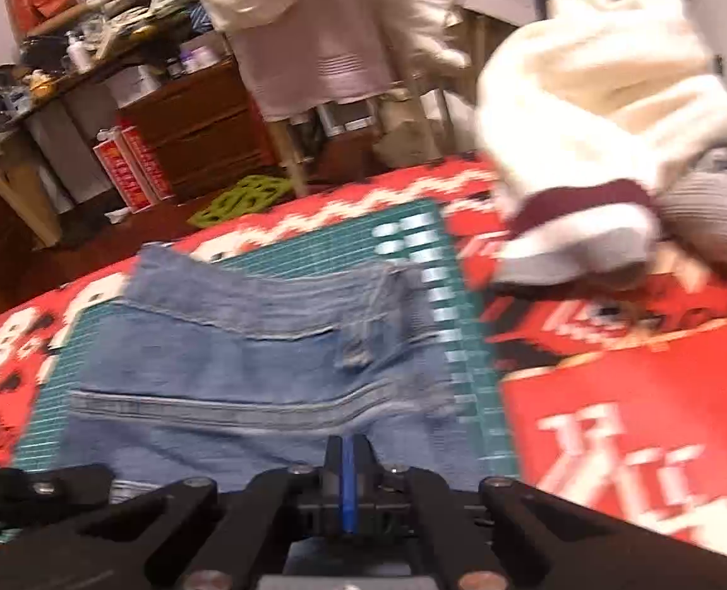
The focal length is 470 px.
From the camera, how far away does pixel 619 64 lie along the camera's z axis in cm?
18.1

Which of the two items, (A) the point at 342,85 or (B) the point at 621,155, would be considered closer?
(B) the point at 621,155

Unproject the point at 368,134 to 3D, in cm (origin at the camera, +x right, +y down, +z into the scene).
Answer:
(2.2, -60.9, 170.1)

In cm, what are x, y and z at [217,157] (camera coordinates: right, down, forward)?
(-57.0, -55.3, 174.2)

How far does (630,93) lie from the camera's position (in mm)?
190

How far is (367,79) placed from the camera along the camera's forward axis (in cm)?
85.2

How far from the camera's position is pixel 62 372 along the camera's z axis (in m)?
0.287

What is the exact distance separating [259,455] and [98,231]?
7.444 ft

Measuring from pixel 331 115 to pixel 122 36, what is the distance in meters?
0.899

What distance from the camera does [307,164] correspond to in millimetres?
1632

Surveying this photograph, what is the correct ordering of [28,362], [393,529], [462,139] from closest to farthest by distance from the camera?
[393,529], [28,362], [462,139]

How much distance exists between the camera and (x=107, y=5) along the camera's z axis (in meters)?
1.447

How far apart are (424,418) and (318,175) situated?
150.4 centimetres

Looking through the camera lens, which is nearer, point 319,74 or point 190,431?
point 190,431

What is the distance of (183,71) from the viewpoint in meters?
1.568

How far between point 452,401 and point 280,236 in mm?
202

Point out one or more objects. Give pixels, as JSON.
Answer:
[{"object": "green mat", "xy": [427, 272]}]

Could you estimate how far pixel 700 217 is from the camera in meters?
0.175
